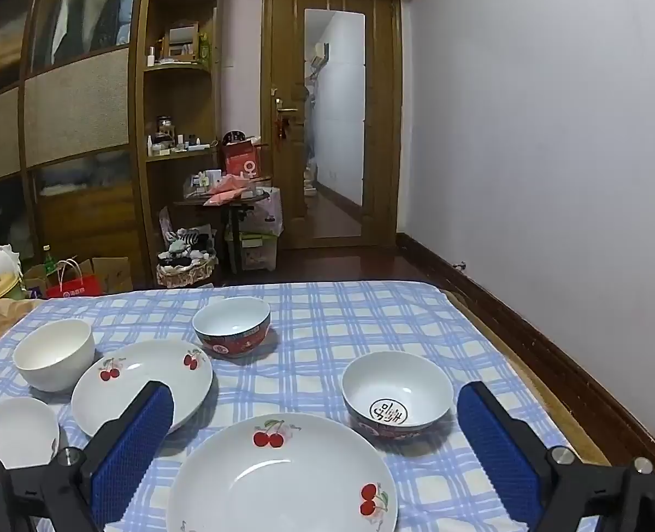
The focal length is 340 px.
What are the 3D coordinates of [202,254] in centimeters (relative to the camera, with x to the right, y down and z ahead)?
(-58.1, -5.7, 150.3)

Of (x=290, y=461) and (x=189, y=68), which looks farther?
(x=189, y=68)

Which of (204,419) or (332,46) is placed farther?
(332,46)

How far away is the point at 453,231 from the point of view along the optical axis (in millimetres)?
1744

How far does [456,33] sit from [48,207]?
233.8cm

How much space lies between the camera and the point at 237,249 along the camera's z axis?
153.5 centimetres

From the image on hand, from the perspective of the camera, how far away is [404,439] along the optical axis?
30.0cm

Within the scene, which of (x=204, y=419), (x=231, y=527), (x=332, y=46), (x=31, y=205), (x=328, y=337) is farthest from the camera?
(x=332, y=46)

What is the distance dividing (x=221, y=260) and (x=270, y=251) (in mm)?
271

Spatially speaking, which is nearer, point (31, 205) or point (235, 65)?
point (31, 205)

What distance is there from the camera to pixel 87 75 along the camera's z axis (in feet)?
3.547

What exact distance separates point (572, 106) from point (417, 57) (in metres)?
1.309

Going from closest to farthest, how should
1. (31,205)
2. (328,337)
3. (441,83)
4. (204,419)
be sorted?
(204,419), (328,337), (31,205), (441,83)

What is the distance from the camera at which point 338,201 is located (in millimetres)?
2266

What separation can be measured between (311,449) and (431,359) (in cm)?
22.2

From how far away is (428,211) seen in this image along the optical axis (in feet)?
6.583

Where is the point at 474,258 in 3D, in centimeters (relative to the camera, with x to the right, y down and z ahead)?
(73.2, -4.7, 156.2)

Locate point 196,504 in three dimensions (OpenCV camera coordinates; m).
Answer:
(-0.111, 0.202, 0.219)

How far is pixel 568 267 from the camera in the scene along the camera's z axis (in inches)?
38.37

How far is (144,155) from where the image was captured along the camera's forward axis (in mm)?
1297

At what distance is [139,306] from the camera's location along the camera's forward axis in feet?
1.791

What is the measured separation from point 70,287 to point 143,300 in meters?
0.745

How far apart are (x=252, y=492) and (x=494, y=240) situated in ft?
4.784
